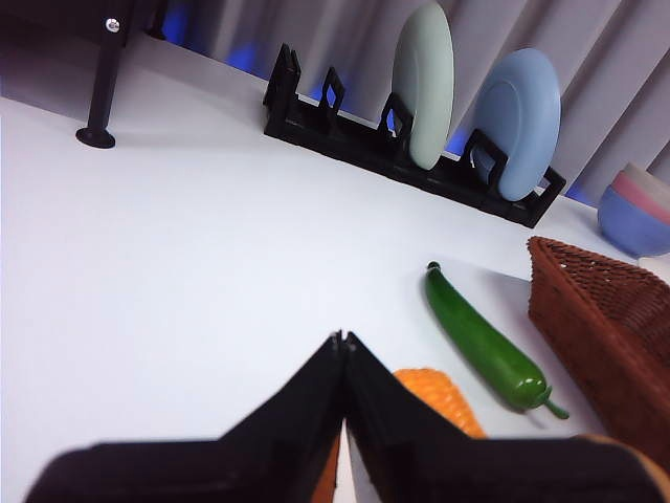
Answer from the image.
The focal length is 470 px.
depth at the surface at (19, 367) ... 21.3 centimeters
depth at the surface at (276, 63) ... 60.2 centimeters
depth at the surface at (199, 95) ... 55.7 centimeters
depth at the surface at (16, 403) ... 20.0 centimeters
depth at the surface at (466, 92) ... 79.4 centimeters
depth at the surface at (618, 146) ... 91.2 centimeters
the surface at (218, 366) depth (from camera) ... 25.8 centimeters
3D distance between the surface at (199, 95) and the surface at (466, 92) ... 44.9 centimeters
